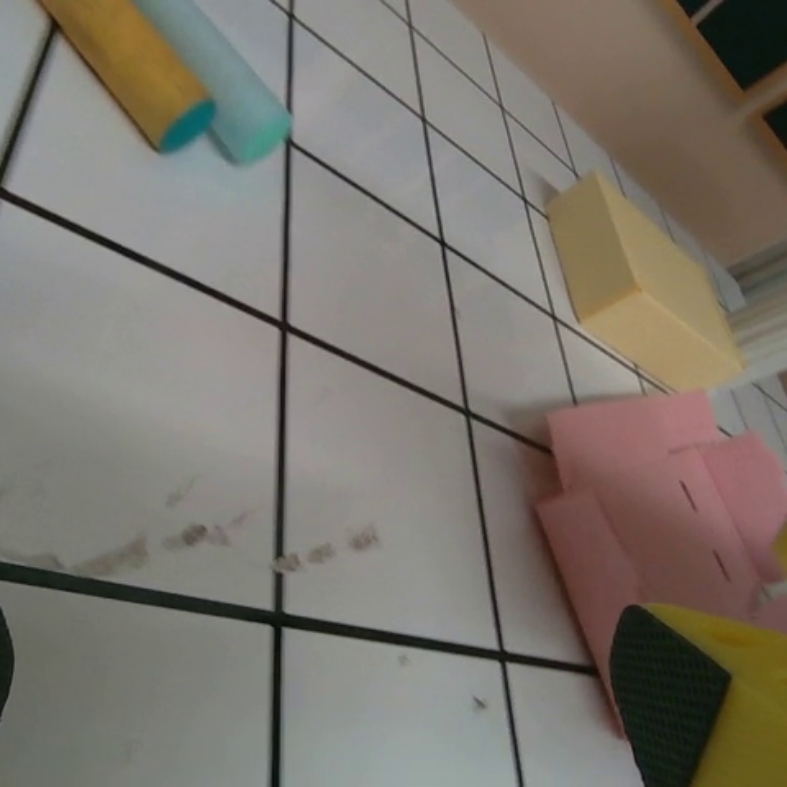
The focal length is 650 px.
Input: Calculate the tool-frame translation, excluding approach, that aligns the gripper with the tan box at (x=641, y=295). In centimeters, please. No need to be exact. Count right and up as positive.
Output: 20, -4
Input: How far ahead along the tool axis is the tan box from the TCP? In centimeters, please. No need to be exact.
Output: 30
